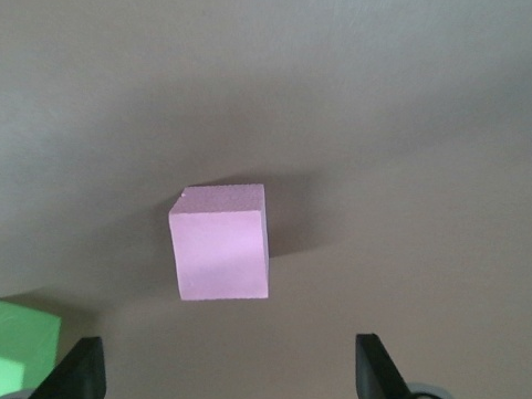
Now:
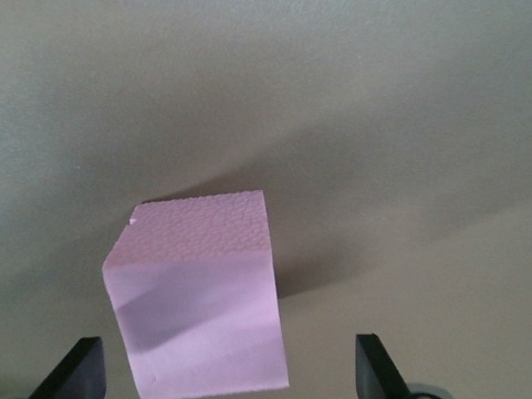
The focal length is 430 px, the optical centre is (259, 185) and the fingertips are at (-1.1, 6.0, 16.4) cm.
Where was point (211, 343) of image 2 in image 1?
[224, 264]
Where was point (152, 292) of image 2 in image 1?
[193, 230]
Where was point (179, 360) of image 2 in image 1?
[205, 274]
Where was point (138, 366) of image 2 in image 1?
[182, 276]
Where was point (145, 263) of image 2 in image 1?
[192, 213]
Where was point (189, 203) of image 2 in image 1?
[218, 188]
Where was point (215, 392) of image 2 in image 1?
[223, 297]
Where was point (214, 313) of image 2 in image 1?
[227, 246]
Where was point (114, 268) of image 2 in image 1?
[175, 214]
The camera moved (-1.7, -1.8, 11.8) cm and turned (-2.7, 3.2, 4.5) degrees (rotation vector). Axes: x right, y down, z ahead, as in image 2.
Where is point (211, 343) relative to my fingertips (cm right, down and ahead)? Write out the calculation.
Match in image 1: (224, 264)
Lens distortion: small
Without the rotation = (224, 264) rotated by (2.7, -3.2, -4.5) degrees = (206, 247)
Parallax in y = 247 - 343 = -96 px
Pixels from centre = 247 - 185 = 62 px
Depth = (focal length · move down - pixels from centre · move ahead) / parallax = (430 · (-1.8) - 62 · 11.8) / (-96) = (-774 - 731.6) / (-96) = -1505.6 / (-96) = 15.7 cm
Right of the camera = (x - centre x) · depth / focal length = (211 - 259) · 15.7 / 430 = -1.8 cm
Down from the camera = (y - centre y) · depth / focal length = (343 - 185) · 15.7 / 430 = 5.8 cm
Offset = (right, down, depth) - fingertips = (-1.8, 5.8, 15.7) - (-1.1, 6.0, 16.4) = (-0.7, -0.2, -0.7) cm
Between the fingers? yes
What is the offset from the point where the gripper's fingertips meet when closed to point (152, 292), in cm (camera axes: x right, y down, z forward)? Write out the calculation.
Match in image 1: (193, 230)
Lens distortion: small
Without the rotation = (193, 230) rotated by (2.7, -3.2, -4.5) degrees = (172, 216)
Parallax in y = 216 - 292 = -76 px
Pixels from centre = 216 - 185 = 31 px
Depth = (focal length · move down - pixels from centre · move ahead) / parallax = (430 · (-1.8) - 31 · 11.8) / (-76) = (-774 - 365.8) / (-76) = -1139.8 / (-76) = 15.0 cm
Right of the camera = (x - centre x) · depth / focal length = (152 - 259) · 15.0 / 430 = -3.7 cm
Down from the camera = (y - centre y) · depth / focal length = (292 - 185) · 15.0 / 430 = 3.7 cm
Offset = (right, down, depth) - fingertips = (-3.7, 3.7, 15.0) - (-1.1, 6.0, 16.4) = (-2.6, -2.3, -1.4) cm
Between the fingers? no
